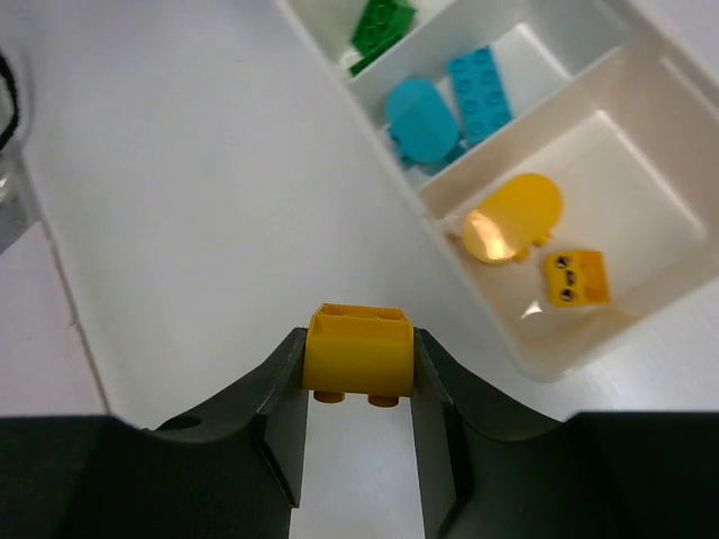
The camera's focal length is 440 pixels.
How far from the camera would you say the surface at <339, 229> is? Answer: 13.5 inches.
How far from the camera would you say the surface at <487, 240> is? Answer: 10.5 inches.
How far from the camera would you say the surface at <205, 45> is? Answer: 16.5 inches.
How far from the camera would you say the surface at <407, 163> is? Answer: 12.0 inches.
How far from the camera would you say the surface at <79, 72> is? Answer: 18.8 inches.
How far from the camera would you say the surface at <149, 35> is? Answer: 17.6 inches.
